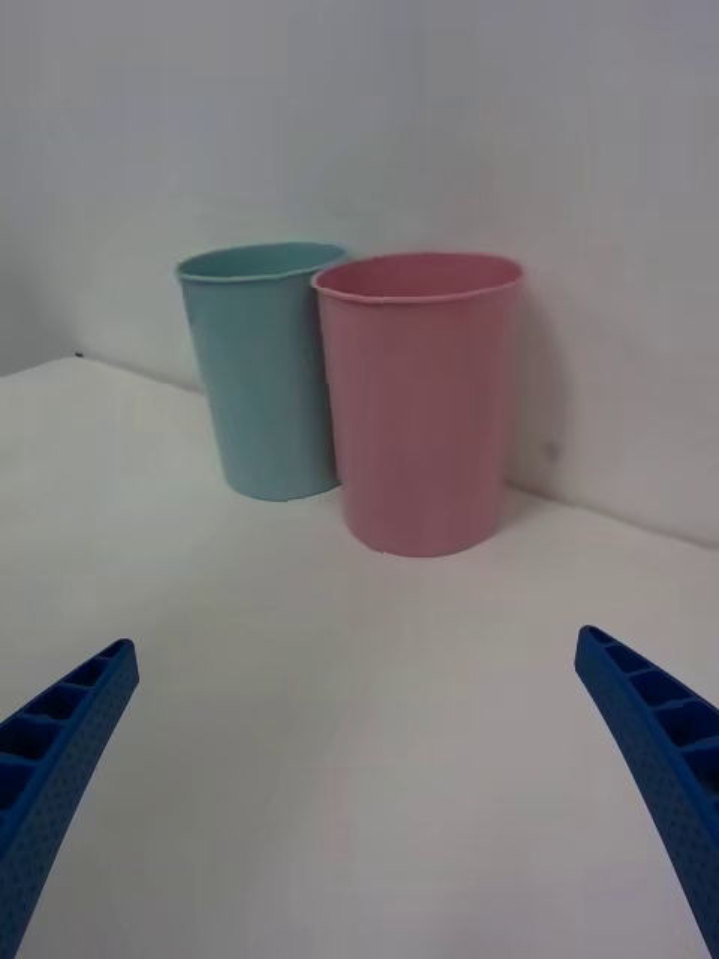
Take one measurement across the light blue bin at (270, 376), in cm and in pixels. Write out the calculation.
Real span: about 26.6 cm
Edge pixels: (262, 244), (262, 499)
Span in the image = 499 - 244 = 255 px
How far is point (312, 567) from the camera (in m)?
0.506
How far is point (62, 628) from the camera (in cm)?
46.1
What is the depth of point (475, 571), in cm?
48.9
